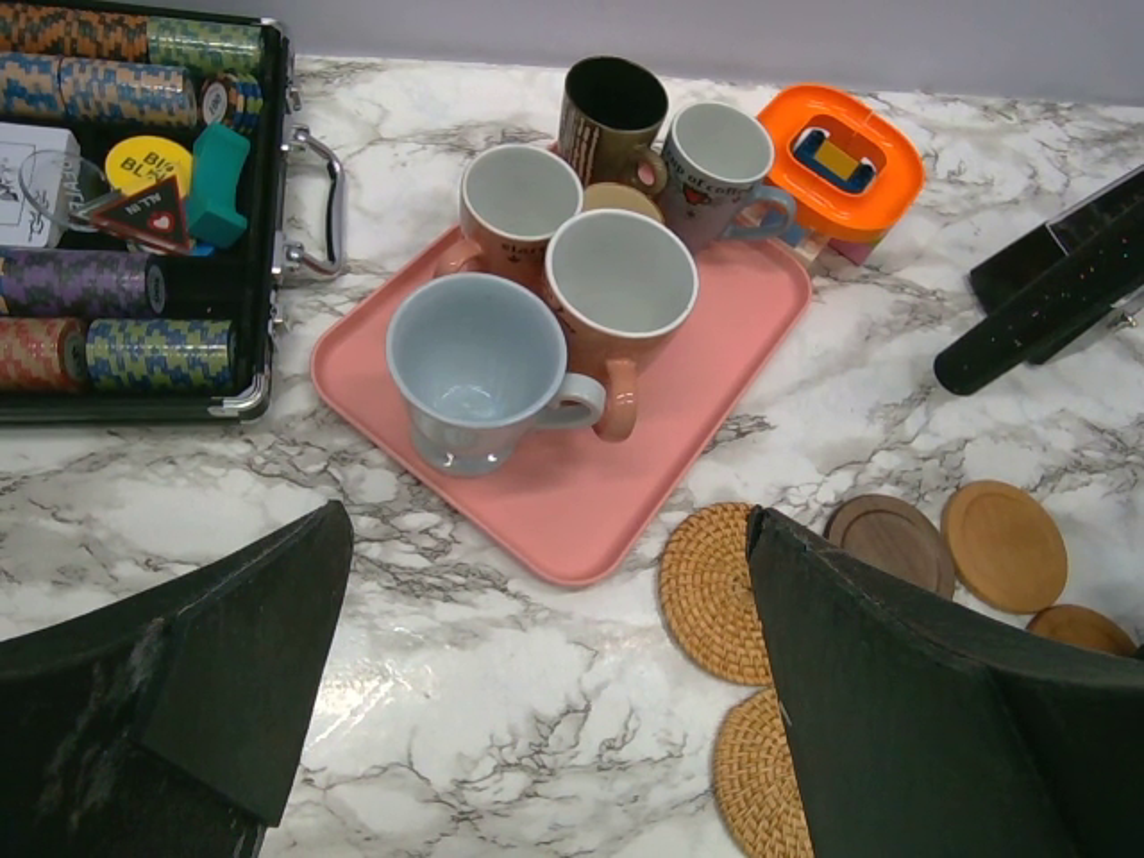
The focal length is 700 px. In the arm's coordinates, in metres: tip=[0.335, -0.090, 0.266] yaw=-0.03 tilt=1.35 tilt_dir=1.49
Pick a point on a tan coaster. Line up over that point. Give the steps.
Tan coaster: at (705, 576)
Spot straight below the gripper: (468, 683)
Error right in the image: about 0.133 m
Error up in the image: about 0.062 m
Image right, in the arm's axes = (cos(yaw), sin(yaw)) = (cos(-0.03), sin(-0.03)) = (1.000, -0.030)
Image up, in the arm's axes = (-sin(yaw), cos(yaw)) = (0.030, 1.000)
Move = error right * image right + error up * image up = 0.133 * (1.000, -0.030) + 0.062 * (0.030, 1.000) = (0.135, 0.058) m
Goal = tip + move = (0.335, -0.090) + (0.135, 0.058) = (0.470, -0.032) m
Distance to move = sqrt(0.135^2 + 0.058^2) = 0.147 m
Already lined up (within 0.02 m)? 0.147 >= 0.02, so no
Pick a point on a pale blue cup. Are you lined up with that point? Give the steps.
Pale blue cup: at (474, 347)
Spot straight below the gripper: (468, 683)
Error right in the image: about -0.012 m
Error up in the image: about 0.167 m
Image right, in the arm's axes = (cos(yaw), sin(yaw)) = (cos(-0.03), sin(-0.03)) = (1.000, -0.030)
Image up, in the arm's axes = (-sin(yaw), cos(yaw)) = (0.030, 1.000)
Move = error right * image right + error up * image up = -0.012 * (1.000, -0.030) + 0.167 * (0.030, 1.000) = (-0.007, 0.167) m
Goal = tip + move = (0.335, -0.090) + (-0.007, 0.167) = (0.328, 0.077) m
Distance to move = sqrt((-0.007)^2 + 0.167^2) = 0.167 m
Lined up (within 0.02 m)? 0.167 >= 0.02, so no
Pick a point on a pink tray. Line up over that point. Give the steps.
Pink tray: at (574, 499)
Spot straight below the gripper: (468, 683)
Error right in the image: about 0.056 m
Error up in the image: about 0.105 m
Image right, in the arm's axes = (cos(yaw), sin(yaw)) = (cos(-0.03), sin(-0.03)) = (1.000, -0.030)
Image up, in the arm's axes = (-sin(yaw), cos(yaw)) = (0.030, 1.000)
Move = error right * image right + error up * image up = 0.056 * (1.000, -0.030) + 0.105 * (0.030, 1.000) = (0.059, 0.103) m
Goal = tip + move = (0.335, -0.090) + (0.059, 0.103) = (0.394, 0.013) m
Distance to move = sqrt(0.059^2 + 0.103^2) = 0.119 m
Already lined up (within 0.02 m)? 0.119 >= 0.02, so no
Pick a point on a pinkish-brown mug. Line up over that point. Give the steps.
Pinkish-brown mug: at (621, 277)
Spot straight below the gripper: (468, 683)
Error right in the image: about 0.066 m
Error up in the image: about 0.207 m
Image right, in the arm's axes = (cos(yaw), sin(yaw)) = (cos(-0.03), sin(-0.03)) = (1.000, -0.030)
Image up, in the arm's axes = (-sin(yaw), cos(yaw)) = (0.030, 1.000)
Move = error right * image right + error up * image up = 0.066 * (1.000, -0.030) + 0.207 * (0.030, 1.000) = (0.072, 0.205) m
Goal = tip + move = (0.335, -0.090) + (0.072, 0.205) = (0.407, 0.115) m
Distance to move = sqrt(0.072^2 + 0.205^2) = 0.217 m
Already lined up (within 0.02 m)? 0.217 >= 0.02, so no
